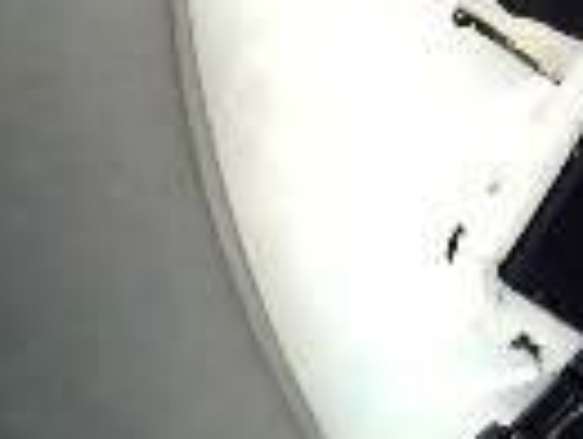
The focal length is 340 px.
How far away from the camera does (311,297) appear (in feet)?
0.470

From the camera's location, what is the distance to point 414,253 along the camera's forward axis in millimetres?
97

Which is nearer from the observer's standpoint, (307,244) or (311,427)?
(307,244)

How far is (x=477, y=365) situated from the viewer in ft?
0.305

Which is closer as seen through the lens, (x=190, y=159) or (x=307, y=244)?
(x=307, y=244)

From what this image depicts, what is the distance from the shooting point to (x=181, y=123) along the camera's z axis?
6.08 inches

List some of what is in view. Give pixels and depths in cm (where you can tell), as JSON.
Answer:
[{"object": "grey container", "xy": [60, 275]}, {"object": "glossy white table", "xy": [352, 230], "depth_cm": 11.4}]

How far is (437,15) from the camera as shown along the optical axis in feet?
0.228

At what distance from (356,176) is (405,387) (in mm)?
83

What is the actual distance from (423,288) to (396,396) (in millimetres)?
56

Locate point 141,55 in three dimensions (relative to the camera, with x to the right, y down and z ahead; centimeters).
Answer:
(-7.2, -6.8, 14.2)

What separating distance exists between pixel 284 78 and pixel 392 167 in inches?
2.14

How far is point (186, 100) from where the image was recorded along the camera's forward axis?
0.156m

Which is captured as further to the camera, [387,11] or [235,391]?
[235,391]

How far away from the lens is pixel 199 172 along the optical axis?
158 mm

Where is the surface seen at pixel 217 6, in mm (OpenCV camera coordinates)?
(-40, -94, 141)

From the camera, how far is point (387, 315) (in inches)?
4.50

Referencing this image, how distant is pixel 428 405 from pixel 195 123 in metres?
0.154
